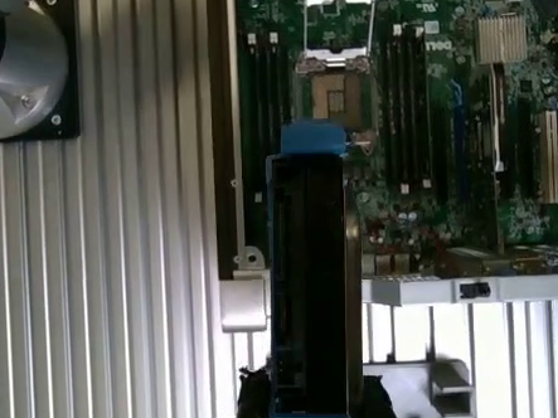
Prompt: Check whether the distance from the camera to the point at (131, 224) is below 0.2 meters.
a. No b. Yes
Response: a. No

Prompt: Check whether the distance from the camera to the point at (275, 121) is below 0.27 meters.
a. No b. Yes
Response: a. No

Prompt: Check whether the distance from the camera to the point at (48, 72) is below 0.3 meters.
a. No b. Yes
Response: a. No

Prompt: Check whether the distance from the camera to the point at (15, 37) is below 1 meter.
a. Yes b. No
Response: a. Yes

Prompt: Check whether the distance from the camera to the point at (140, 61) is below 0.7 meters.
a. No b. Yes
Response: b. Yes

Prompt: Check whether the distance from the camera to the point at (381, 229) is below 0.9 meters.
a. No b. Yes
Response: b. Yes

